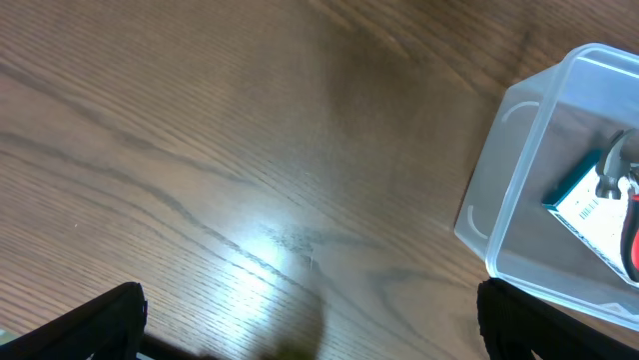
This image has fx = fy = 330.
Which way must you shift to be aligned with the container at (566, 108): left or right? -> right
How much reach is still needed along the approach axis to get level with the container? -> 0.251 meters
